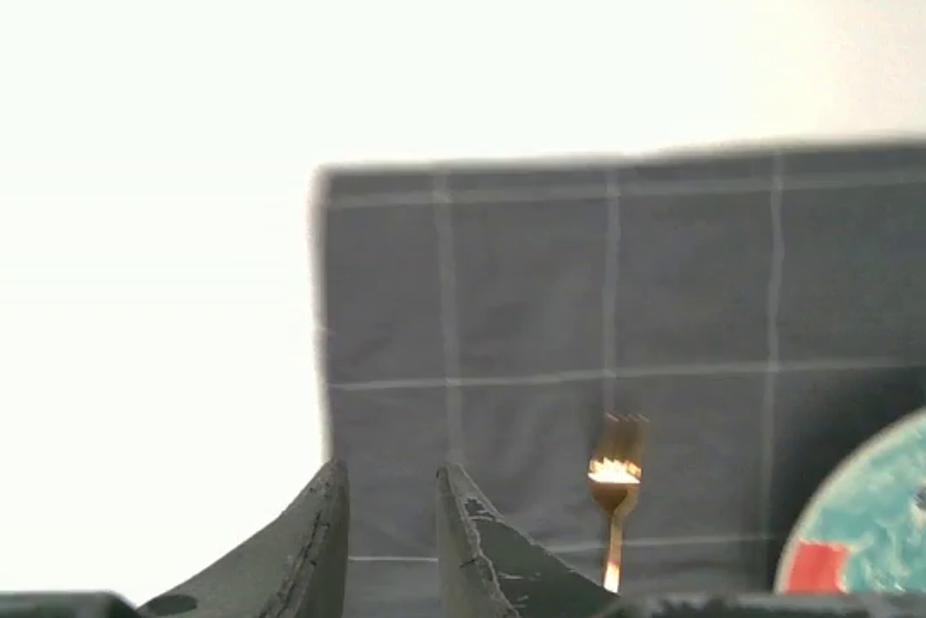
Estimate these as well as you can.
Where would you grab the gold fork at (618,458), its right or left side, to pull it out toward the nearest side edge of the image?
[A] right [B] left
A

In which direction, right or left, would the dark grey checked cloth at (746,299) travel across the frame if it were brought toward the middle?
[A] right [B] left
B

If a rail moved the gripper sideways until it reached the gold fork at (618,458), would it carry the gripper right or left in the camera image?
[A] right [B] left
A

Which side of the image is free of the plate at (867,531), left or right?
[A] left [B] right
A

